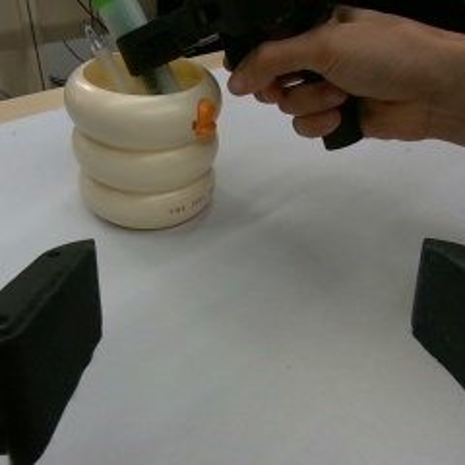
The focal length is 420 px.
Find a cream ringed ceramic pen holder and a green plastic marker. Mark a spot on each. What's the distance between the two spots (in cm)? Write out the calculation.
Cream ringed ceramic pen holder: at (144, 138), depth ~ 25.0 cm
Green plastic marker: at (157, 82), depth ~ 27.4 cm
Gap in the image plane ~ 4.2 cm
Depth gap = 27.4 - 25.0 = 2.4 cm
Straight-line distance = sqrt(gap in the image plane**2 + depth gap**2) = sqrt(4.2**2 + 2.4**2) = 4.8 cm
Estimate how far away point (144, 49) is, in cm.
25.2
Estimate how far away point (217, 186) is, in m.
0.36
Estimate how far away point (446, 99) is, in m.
0.21
